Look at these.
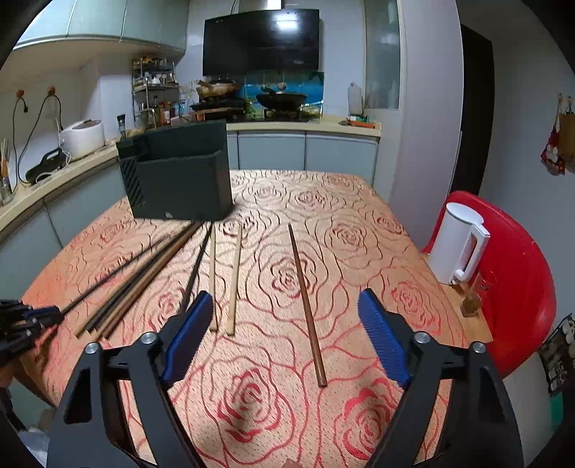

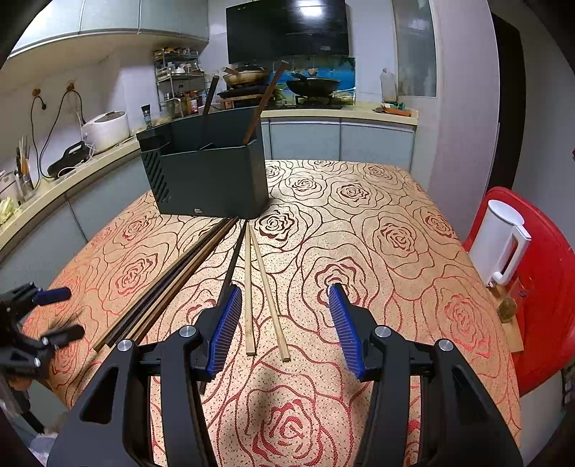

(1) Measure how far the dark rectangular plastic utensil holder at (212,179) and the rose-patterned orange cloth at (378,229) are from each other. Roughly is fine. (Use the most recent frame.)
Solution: 251 millimetres
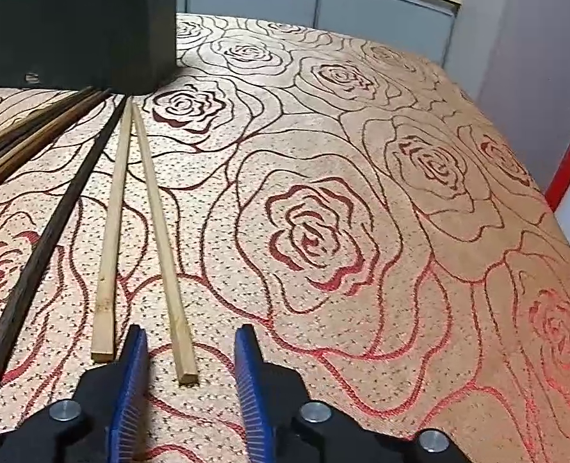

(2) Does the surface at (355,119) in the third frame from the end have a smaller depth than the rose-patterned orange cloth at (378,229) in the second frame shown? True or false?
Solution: false
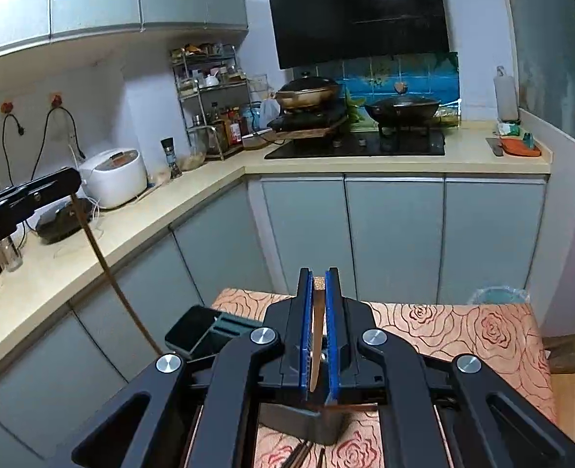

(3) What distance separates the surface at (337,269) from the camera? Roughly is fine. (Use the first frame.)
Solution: 266 millimetres
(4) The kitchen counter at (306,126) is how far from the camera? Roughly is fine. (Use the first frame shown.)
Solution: 1029 millimetres
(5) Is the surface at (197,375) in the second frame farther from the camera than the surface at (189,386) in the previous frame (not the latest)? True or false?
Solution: false
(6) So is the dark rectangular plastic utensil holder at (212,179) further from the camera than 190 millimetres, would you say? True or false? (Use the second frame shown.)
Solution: true
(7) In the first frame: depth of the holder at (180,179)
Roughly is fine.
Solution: 324 millimetres
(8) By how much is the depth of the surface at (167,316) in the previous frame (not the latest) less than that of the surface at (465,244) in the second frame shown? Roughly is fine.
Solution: 508 millimetres
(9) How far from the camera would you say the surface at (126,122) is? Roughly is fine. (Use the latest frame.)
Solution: 1158 millimetres
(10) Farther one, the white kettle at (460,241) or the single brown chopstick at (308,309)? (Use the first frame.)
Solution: the white kettle
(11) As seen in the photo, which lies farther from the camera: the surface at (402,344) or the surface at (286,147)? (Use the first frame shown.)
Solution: the surface at (286,147)
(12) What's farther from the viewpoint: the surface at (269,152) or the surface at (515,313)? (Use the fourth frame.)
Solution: the surface at (269,152)
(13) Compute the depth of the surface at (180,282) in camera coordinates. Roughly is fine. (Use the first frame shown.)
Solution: 240 millimetres
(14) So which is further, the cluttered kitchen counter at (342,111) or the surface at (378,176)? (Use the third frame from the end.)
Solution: the cluttered kitchen counter at (342,111)
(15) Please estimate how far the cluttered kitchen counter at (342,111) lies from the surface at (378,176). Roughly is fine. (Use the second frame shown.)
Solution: 660 millimetres
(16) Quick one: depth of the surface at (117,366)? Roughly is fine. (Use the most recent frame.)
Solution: 755 millimetres
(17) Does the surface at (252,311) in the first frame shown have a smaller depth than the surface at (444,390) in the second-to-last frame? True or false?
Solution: false
